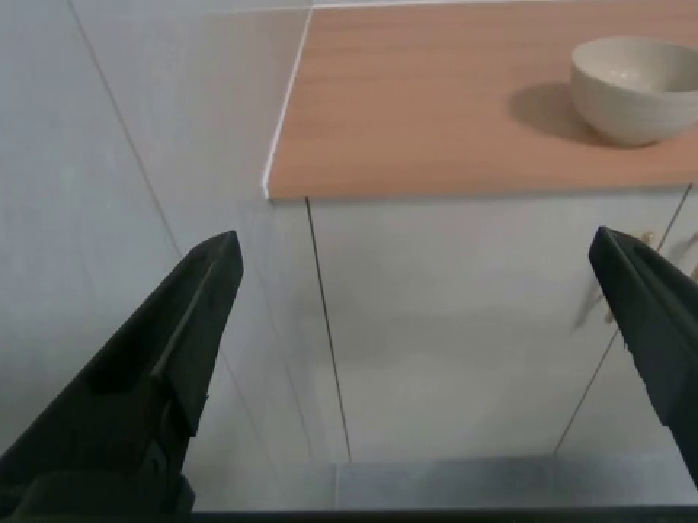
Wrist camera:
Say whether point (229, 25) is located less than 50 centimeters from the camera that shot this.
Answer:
yes
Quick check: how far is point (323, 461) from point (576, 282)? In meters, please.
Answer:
They're about 0.521 meters apart.
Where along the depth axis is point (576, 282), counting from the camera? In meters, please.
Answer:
Its depth is about 0.558 meters.
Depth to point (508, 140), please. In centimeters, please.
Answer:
I'd say 47.4 centimeters.
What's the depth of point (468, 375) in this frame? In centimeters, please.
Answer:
It's roughly 72.3 centimeters from the lens.
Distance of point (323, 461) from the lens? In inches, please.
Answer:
Around 32.1 inches.
